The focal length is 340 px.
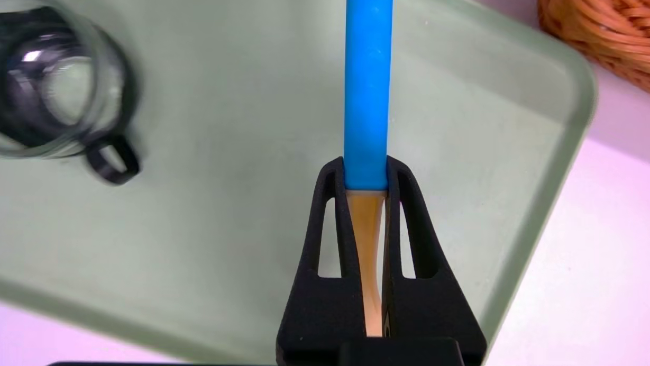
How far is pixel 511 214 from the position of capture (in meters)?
0.22

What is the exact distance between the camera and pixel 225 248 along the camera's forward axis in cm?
21.7

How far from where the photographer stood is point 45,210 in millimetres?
210

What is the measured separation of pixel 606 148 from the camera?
0.23m

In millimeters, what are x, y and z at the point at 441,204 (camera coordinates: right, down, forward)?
(76, 14, 221)

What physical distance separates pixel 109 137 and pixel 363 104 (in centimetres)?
14.5

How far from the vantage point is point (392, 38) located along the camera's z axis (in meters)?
0.21

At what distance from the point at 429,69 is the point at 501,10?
0.195ft

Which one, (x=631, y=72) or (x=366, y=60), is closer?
(x=366, y=60)

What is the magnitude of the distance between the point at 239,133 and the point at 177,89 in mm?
45

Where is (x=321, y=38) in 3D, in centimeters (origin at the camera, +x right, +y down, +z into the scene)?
(-0.2, -8.8, 20.9)

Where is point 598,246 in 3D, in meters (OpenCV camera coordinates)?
(0.189, 0.044, 0.230)

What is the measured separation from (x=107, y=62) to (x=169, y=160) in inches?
2.57

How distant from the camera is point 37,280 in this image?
0.699ft

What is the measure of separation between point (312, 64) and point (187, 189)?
4.28 inches

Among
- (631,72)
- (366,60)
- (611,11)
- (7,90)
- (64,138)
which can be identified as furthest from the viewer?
(631,72)

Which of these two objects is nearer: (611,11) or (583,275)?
(611,11)

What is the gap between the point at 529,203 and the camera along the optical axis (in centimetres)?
22.3

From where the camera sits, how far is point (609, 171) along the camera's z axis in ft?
0.74

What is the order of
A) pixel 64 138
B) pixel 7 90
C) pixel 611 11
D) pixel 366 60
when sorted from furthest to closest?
1. pixel 7 90
2. pixel 64 138
3. pixel 611 11
4. pixel 366 60

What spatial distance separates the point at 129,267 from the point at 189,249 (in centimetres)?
3.9

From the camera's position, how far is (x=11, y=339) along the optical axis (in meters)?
0.22
